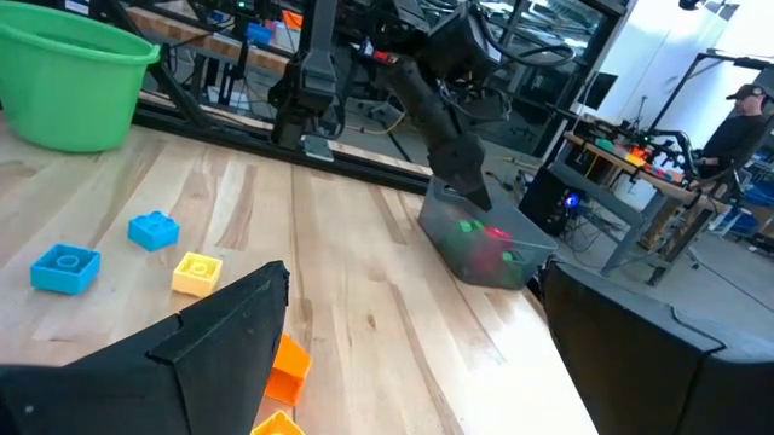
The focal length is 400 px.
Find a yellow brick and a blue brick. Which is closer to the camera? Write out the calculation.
Yellow brick: at (197, 271), depth ≈ 34.4 cm
Blue brick: at (65, 270), depth ≈ 29.4 cm
Depths: 29.4 < 34.4
Closer: blue brick
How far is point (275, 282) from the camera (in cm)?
9.4
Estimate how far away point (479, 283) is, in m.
0.54
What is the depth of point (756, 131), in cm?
291.4
